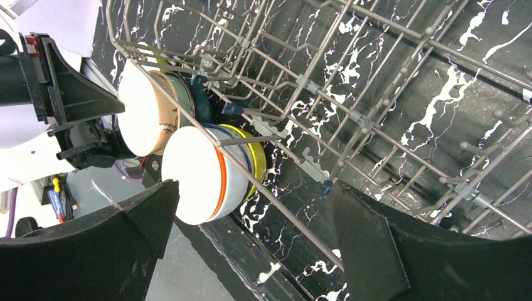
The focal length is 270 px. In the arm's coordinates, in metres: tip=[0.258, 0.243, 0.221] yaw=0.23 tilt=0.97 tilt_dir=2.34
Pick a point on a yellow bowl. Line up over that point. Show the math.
Yellow bowl: at (257, 155)
Going straight down, the gripper lands at: (363, 155)
Error right in the picture ≈ -0.123 m
Error up in the picture ≈ -0.003 m
Picture right, in the arm's axes = (cos(yaw), sin(yaw)) = (cos(0.23), sin(0.23)) = (0.974, 0.228)
Picture up, in the arm's axes = (-sin(yaw), cos(yaw)) = (-0.228, 0.974)
Move = error right × picture right + error up × picture up = -0.123 × (0.974, 0.228) + (-0.003) × (-0.228, 0.974) = (-0.119, -0.031) m
Goal = tip + move = (0.258, 0.243) + (-0.119, -0.031) = (0.139, 0.212) m
Distance to move = √((-0.119)² + (-0.031)²) = 0.123 m
Lined up before moving (within 0.02 m)? 0.123 ≥ 0.02, so no
